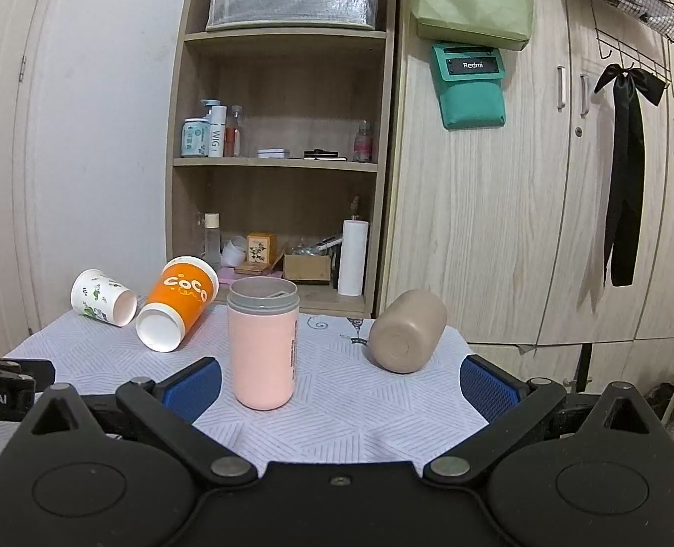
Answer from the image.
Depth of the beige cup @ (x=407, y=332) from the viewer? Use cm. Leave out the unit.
38.4
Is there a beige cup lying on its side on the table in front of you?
Yes, a beige cup is lying on its side on the table.
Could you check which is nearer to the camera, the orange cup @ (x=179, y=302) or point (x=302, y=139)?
orange cup @ (x=179, y=302)
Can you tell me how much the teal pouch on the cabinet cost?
No, I can't tell its price from what I see.
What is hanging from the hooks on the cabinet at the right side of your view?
A black ribbon tied in a bow
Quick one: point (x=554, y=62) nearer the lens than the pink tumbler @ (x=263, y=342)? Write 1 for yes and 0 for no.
0
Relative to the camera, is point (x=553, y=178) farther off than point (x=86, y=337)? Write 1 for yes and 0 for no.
1
